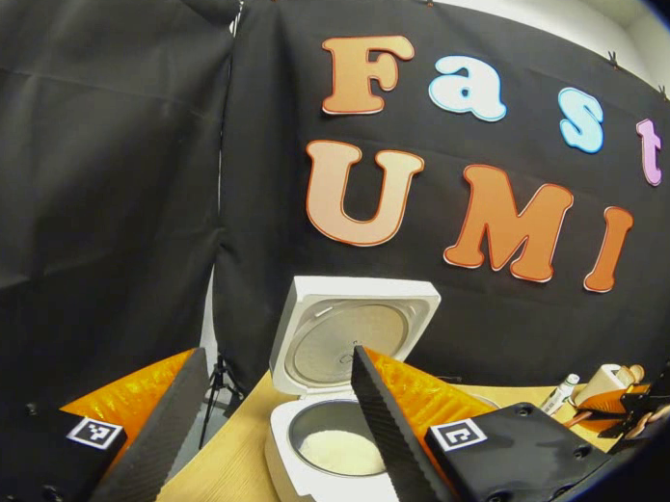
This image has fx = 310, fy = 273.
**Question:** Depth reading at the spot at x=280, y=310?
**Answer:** The spot at x=280, y=310 sits about 38.0 in away.

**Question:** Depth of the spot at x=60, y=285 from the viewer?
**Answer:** The camera is 15.0 in from the spot at x=60, y=285.

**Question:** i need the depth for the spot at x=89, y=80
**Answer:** Its depth is about 12.9 in.

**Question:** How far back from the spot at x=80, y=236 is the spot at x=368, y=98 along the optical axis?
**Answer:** I'd say 13.2 in.

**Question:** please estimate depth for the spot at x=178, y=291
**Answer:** Somewhere near 30.6 in.

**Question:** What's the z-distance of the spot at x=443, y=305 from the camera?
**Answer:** Somewhere near 32.2 in.

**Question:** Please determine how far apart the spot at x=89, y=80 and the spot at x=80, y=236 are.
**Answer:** About 13.1 in, straight-line.

